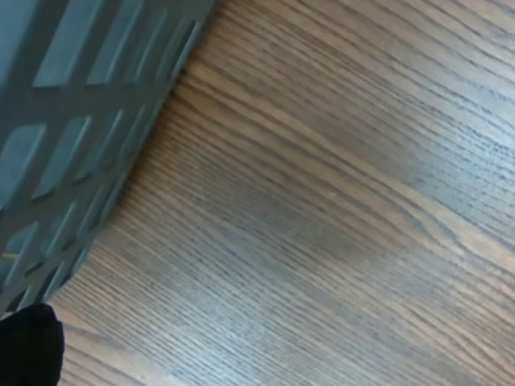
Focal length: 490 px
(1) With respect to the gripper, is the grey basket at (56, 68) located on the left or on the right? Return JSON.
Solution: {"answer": "left"}
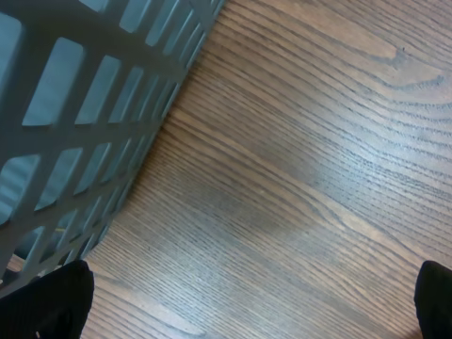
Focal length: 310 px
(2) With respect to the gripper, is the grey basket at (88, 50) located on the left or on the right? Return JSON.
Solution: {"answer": "left"}
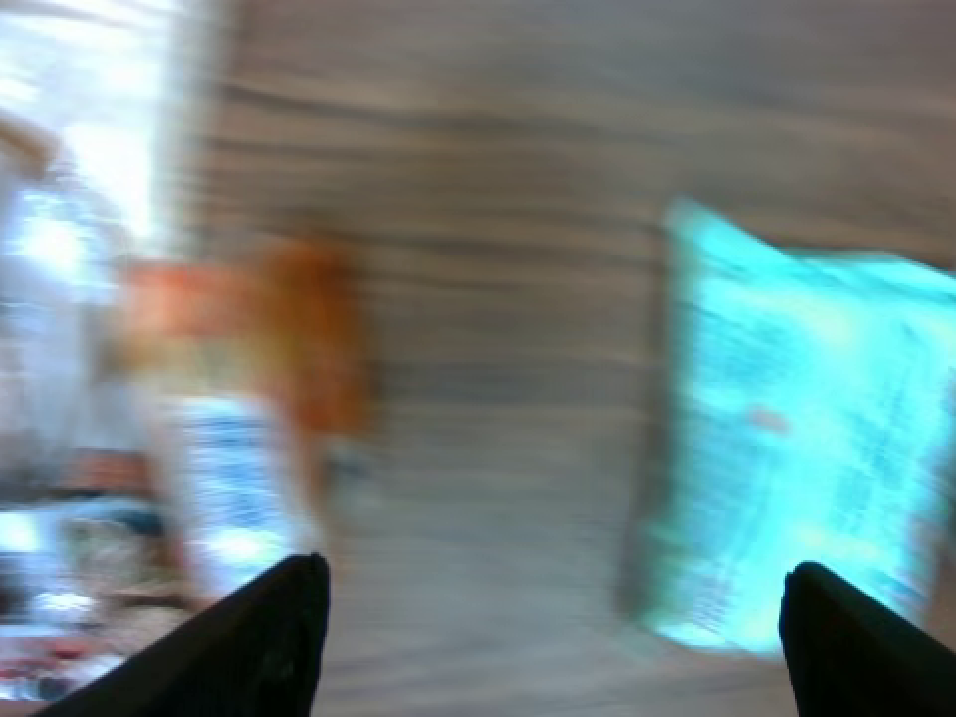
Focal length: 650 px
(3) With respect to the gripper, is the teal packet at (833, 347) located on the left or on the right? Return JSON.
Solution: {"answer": "right"}
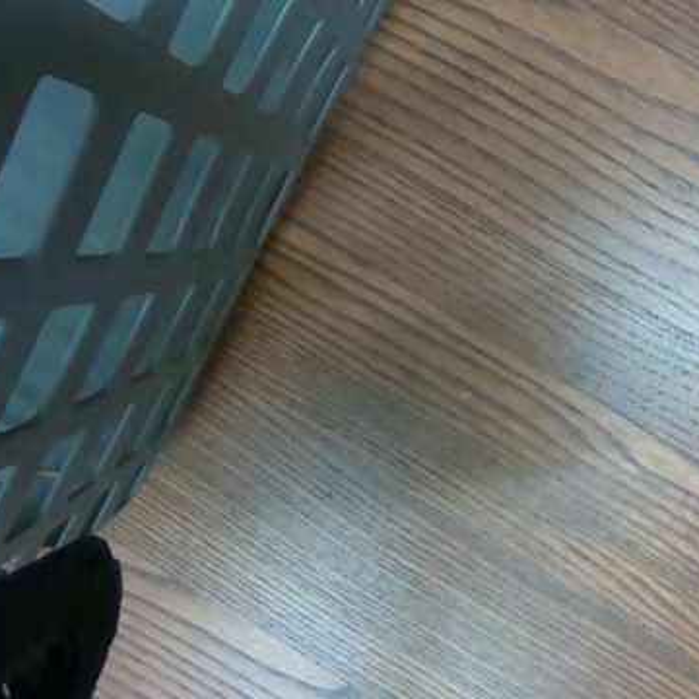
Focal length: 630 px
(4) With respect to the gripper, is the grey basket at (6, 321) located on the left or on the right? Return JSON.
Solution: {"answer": "left"}
